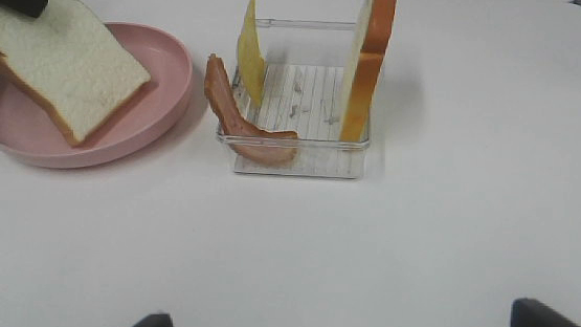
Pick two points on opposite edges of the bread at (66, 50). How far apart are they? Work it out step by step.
Actual size: about 10.4 cm
Opposite edges: (24, 90), (100, 20)
Size in pixels = sqrt((100 - 24)^2 + (90 - 20)^2) = 103 px
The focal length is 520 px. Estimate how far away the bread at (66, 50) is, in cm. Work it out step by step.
Depth = focal length * actual size / size in pixels = 520 * 10.4 / 103 = 52.5 cm
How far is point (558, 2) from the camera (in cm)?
67.9
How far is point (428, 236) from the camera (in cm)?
43.9
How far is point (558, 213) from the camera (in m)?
0.46
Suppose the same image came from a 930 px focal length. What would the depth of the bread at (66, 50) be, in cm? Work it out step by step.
Depth = focal length * actual size / size in pixels = 930 * 10.4 / 103 = 93.9 cm
